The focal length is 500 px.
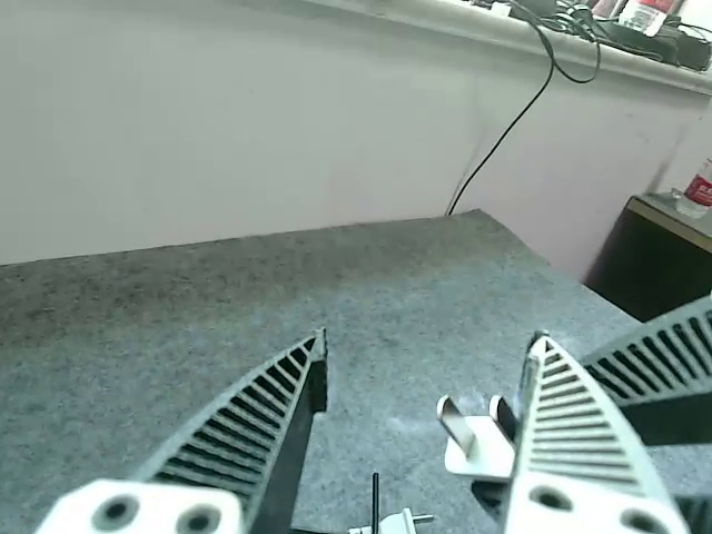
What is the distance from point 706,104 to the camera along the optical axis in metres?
0.942

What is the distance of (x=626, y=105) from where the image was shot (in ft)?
2.591

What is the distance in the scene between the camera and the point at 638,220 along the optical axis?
1.126 metres

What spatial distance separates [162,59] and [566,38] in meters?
0.472

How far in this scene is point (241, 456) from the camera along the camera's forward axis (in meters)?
0.083

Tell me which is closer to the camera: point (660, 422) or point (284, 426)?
point (284, 426)

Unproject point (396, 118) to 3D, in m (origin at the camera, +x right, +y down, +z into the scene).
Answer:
(0.044, -0.162, 0.545)

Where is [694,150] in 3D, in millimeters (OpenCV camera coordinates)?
(683, -236, 1014)

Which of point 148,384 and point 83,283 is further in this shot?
point 83,283

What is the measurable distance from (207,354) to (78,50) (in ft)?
0.766

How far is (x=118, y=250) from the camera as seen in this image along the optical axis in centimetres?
45.5

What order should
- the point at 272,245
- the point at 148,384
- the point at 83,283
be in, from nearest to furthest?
the point at 148,384 < the point at 83,283 < the point at 272,245

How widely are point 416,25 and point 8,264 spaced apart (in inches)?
15.89

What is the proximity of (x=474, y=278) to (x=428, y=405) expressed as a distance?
0.747ft

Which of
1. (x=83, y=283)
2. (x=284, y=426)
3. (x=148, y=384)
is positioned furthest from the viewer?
(x=83, y=283)

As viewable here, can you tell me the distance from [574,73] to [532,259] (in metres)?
0.254

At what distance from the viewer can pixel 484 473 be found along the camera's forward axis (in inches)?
5.11

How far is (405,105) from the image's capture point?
1.770ft

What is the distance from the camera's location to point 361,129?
52.9 centimetres

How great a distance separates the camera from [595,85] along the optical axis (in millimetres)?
712

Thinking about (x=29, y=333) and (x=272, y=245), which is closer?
(x=29, y=333)

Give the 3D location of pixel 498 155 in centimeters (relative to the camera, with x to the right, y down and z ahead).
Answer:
(19.5, -15.4, 68.9)

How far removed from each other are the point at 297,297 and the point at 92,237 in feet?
0.611
